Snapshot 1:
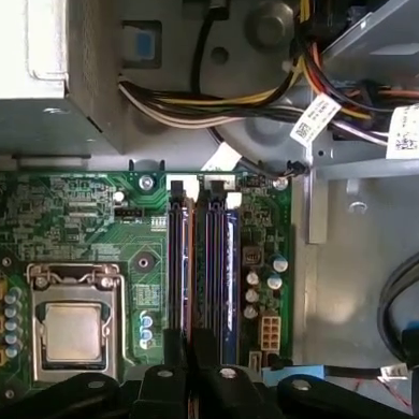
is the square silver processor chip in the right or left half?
left
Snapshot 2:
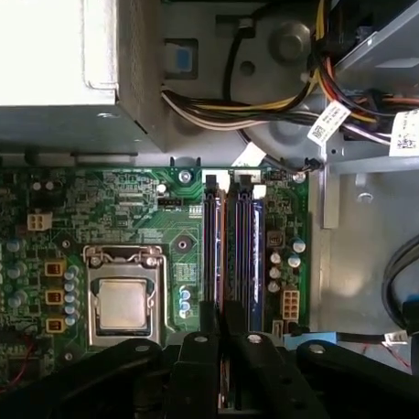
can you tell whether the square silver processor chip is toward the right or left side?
left
